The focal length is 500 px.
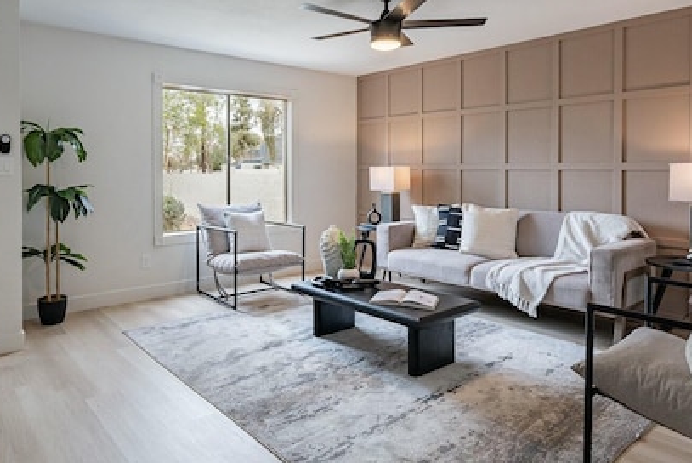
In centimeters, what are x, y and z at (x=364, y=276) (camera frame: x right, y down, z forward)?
(12, 31, 376)

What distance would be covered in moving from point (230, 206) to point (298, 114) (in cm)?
153

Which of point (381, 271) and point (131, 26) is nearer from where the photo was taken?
point (131, 26)

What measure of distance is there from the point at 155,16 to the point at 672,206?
4.28 metres

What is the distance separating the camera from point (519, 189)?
197 inches

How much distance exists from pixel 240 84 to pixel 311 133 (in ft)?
3.72

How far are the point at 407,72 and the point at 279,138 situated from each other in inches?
66.0

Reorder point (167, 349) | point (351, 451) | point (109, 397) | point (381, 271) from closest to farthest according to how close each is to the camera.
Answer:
point (351, 451) → point (109, 397) → point (167, 349) → point (381, 271)

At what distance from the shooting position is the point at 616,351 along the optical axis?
2259mm

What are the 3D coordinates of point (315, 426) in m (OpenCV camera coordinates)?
(-0.16, 0.92, 2.53)

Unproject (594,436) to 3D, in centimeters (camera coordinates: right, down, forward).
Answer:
(112, 92, 253)

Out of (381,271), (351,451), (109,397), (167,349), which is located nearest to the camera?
(351,451)

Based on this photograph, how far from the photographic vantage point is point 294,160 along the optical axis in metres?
5.84

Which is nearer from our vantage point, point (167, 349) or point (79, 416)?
point (79, 416)

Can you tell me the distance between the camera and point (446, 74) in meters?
5.42

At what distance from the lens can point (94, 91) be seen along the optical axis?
13.7ft

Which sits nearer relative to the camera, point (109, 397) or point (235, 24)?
point (109, 397)

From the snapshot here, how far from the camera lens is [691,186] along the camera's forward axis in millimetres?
3577

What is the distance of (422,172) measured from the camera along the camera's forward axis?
18.9 ft

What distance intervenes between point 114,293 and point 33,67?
2079 millimetres

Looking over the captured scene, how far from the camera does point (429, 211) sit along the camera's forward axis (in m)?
5.19

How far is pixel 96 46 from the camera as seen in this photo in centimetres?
415

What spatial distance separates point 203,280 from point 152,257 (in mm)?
598
